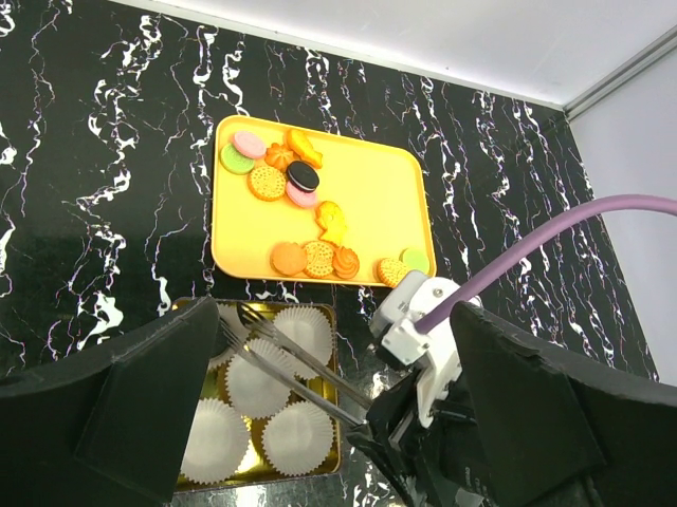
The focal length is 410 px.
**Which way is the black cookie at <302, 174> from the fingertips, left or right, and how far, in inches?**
1.9 in to the left.

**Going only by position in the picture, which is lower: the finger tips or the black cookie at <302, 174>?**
In the picture, the finger tips appear lower than the black cookie at <302, 174>.

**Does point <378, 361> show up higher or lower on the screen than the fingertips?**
Point <378, 361> is lower in the image.

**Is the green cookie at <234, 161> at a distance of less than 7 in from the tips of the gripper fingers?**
No

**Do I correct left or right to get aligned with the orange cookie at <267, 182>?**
I'd say left.

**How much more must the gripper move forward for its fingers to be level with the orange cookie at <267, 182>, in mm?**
325 mm ahead.

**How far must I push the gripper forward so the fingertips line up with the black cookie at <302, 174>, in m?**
About 0.343 m.

